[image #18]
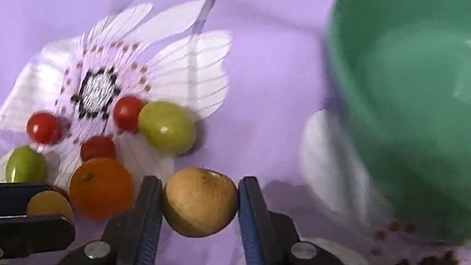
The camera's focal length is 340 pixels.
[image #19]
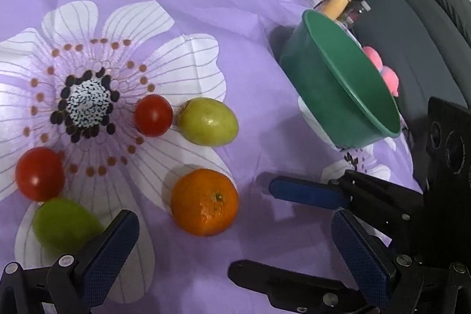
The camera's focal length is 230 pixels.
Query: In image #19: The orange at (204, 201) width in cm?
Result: 4.2
